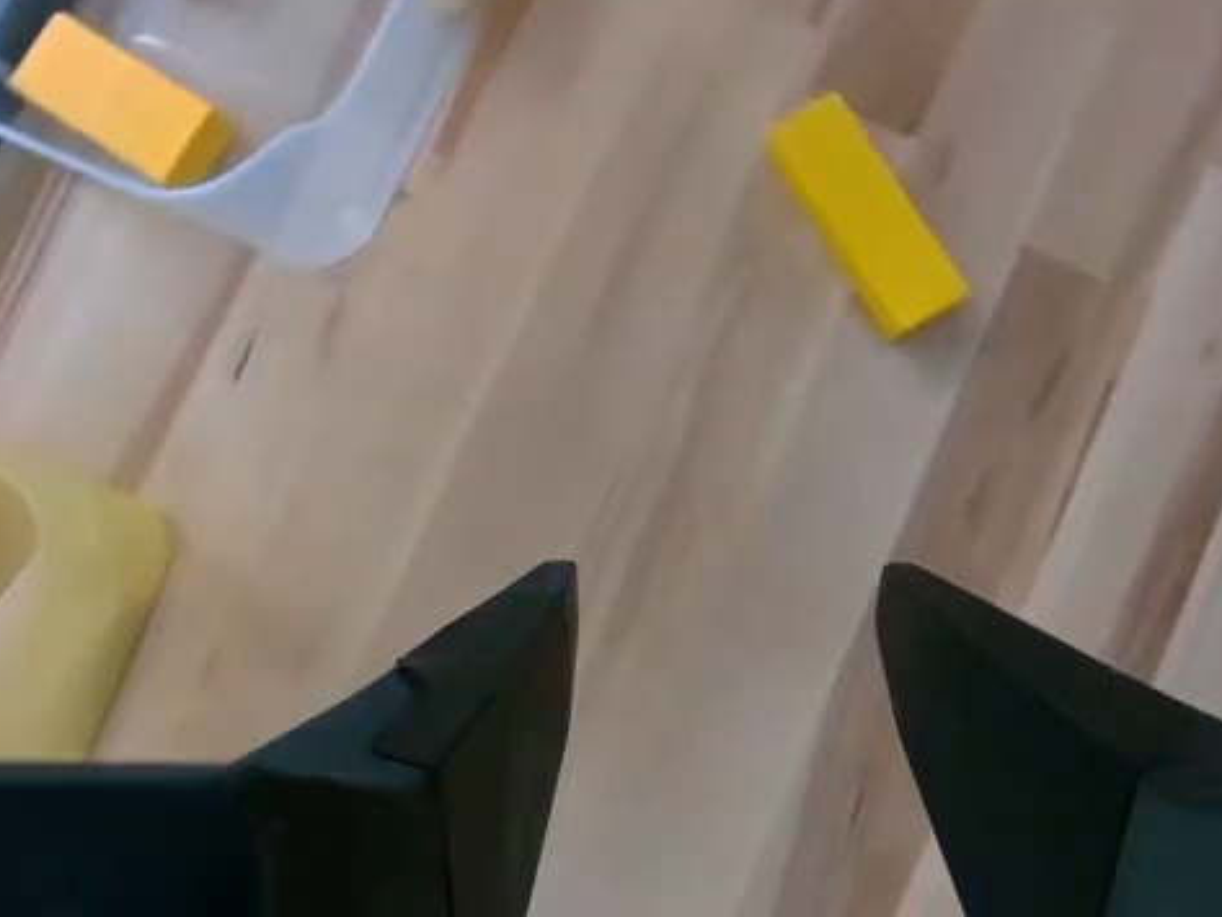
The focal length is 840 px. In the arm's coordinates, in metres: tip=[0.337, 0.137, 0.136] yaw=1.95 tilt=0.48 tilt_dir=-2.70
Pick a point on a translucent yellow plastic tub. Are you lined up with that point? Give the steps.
Translucent yellow plastic tub: pixel (45, 525)
Where the gripper would land: (719, 583)
Gap right in the image ~ -0.160 m
Gap up in the image ~ 0.015 m
Image right, in the arm's axes = (cos(yaw), sin(yaw)) = (cos(1.95), sin(1.95)) = (-0.370, 0.929)
Image up, in the arm's axes = (-sin(yaw), cos(yaw)) = (-0.929, -0.370)
Move = gap right * image right + gap up * image up = -0.160 * (-0.370, 0.929) + 0.015 * (-0.929, -0.370) = (0.045, -0.154) m
New position = tip + move = (0.337, 0.137) + (0.045, -0.154) = (0.382, -0.017) m
Distance to move = sqrt(0.045**2 + (-0.154)**2) = 0.160 m
Lined up (within 0.02 m)? 0.160 >= 0.02, so no
